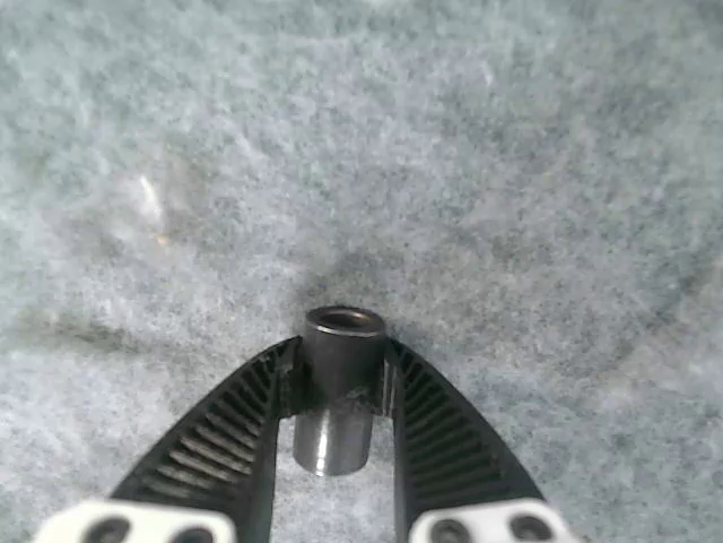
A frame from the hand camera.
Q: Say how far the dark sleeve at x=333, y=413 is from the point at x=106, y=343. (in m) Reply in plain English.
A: That's roughly 0.057 m.
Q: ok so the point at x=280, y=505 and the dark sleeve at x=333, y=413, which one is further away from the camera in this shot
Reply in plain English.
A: The point at x=280, y=505, it's more distant.
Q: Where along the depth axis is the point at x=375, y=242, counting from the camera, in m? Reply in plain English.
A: Maybe 0.112 m.
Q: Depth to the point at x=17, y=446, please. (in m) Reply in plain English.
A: Approximately 0.130 m.
